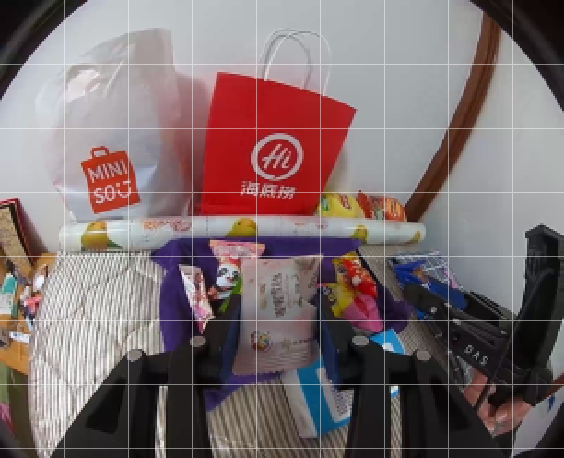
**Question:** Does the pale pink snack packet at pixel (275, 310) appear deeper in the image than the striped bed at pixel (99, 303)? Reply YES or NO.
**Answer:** NO.

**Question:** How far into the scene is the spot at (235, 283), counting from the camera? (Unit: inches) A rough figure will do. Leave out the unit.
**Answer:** 10

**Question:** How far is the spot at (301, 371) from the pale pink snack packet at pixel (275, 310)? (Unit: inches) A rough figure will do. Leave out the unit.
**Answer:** 5

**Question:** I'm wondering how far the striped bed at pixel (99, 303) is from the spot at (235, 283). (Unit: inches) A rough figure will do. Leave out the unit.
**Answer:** 8

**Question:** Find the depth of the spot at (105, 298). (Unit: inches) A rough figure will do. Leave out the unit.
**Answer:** 9

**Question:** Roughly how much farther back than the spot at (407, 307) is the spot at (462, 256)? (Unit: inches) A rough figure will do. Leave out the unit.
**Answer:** 8

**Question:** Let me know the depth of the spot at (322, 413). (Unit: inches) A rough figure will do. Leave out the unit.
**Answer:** 6

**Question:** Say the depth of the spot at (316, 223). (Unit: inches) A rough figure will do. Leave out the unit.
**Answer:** 15

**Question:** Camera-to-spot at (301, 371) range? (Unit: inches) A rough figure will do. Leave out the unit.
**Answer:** 7

